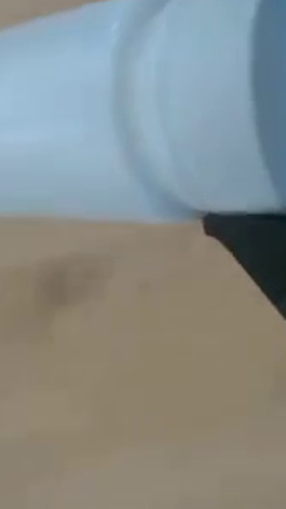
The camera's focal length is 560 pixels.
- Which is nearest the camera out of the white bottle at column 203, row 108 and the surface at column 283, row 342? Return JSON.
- {"value": "white bottle at column 203, row 108"}
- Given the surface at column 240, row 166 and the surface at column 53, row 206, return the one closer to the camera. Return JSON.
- {"value": "surface at column 240, row 166"}
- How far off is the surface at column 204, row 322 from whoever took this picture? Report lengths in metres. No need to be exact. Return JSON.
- {"value_m": 0.29}
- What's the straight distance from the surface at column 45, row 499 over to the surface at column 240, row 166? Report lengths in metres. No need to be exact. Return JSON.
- {"value_m": 0.30}
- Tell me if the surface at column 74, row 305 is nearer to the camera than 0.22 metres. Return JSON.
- {"value": false}
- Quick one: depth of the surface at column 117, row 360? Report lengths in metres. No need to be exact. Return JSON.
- {"value_m": 0.30}
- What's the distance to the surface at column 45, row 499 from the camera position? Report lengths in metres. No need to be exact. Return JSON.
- {"value_m": 0.32}
